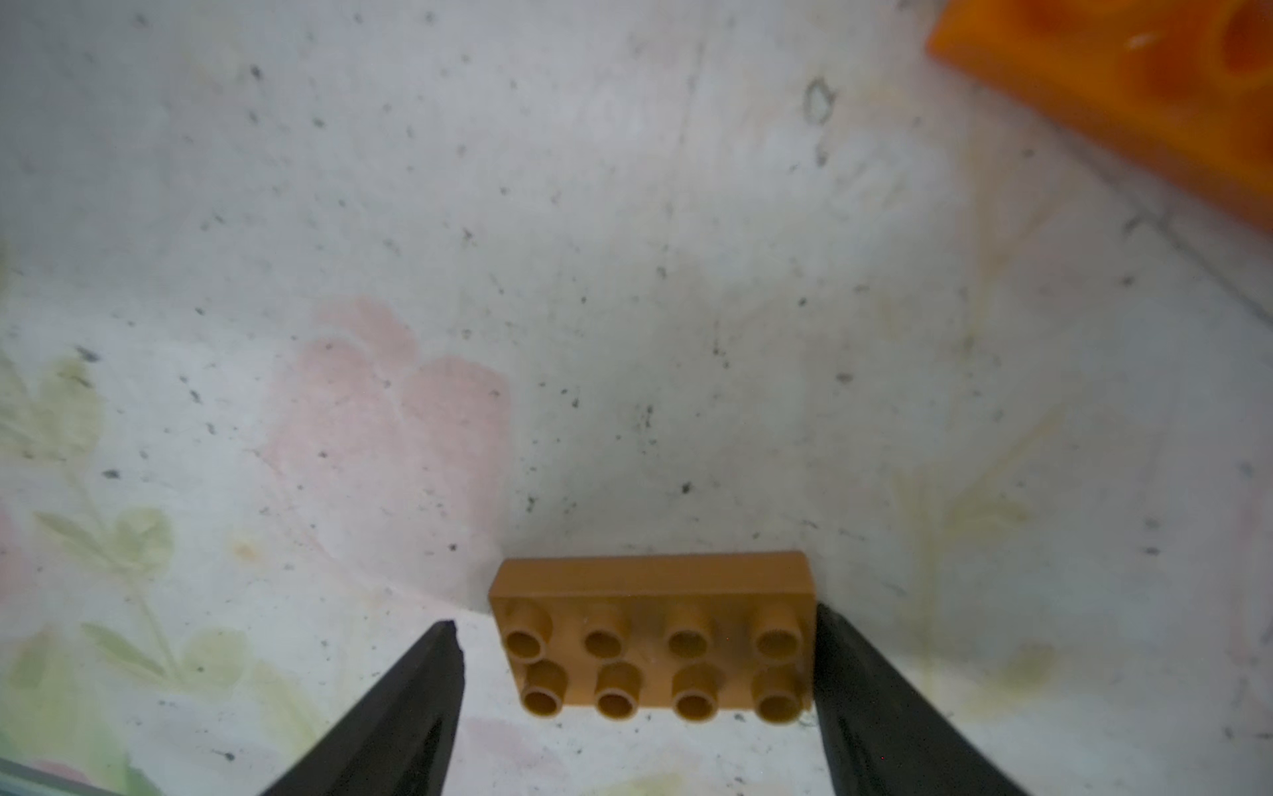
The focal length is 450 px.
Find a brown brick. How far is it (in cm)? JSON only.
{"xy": [654, 641], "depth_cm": 9.1}
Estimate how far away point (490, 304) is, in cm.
7.7
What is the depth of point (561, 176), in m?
0.068
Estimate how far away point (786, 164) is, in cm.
6.4
